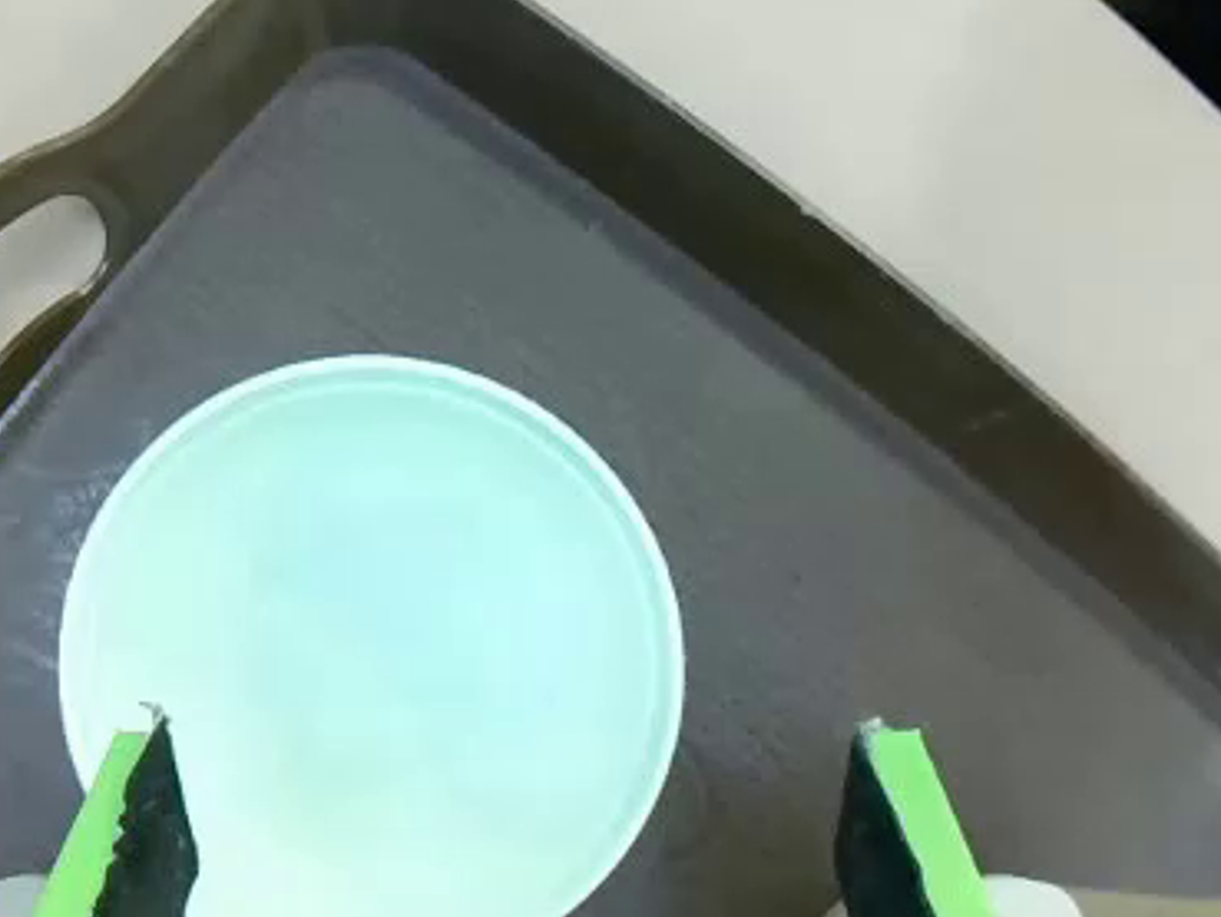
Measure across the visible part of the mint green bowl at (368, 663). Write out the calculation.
True span ≈ 11.3 cm
Edges: (176, 421), (576, 906)
Apparent span = √((576 - 176)² + (906 - 421)²) = 629 px
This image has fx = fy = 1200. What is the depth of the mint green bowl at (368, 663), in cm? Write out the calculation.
Distance = focal length · true span / apparent span = 1200 · 11.3 / 629 = 21.6 cm
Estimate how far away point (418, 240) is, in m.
0.277
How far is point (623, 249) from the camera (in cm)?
28.4
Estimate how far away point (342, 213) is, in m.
0.276
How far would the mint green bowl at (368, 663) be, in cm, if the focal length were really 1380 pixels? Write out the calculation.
Distance = focal length · true span / apparent span = 1380 · 11.3 / 629 = 24.8 cm
